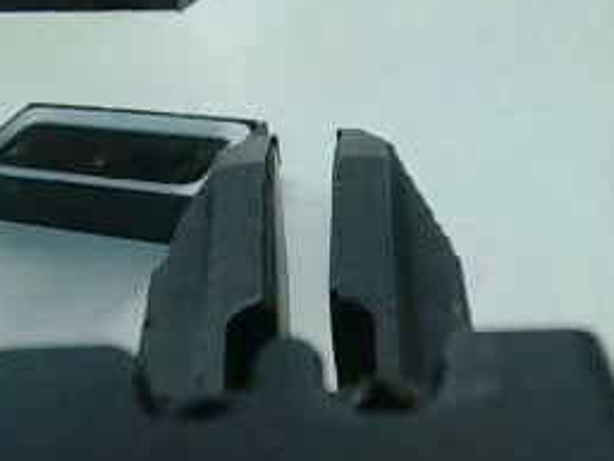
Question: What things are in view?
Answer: A two-fingered gripper, a dark box-like object with a pale rim, part of another dark object at the top edge, and a pale surface.

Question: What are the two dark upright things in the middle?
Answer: The gripper's fingers

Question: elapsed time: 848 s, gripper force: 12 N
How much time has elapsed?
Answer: 848 seconds have elapsed.

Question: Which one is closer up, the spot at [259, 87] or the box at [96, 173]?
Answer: the box at [96, 173]

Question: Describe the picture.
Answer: A dark two-fingered gripper points over a pale surface, with a black box-like object that has a light-rimmed top beside its left finger.

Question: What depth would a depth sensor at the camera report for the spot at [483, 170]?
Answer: 9.6 inches

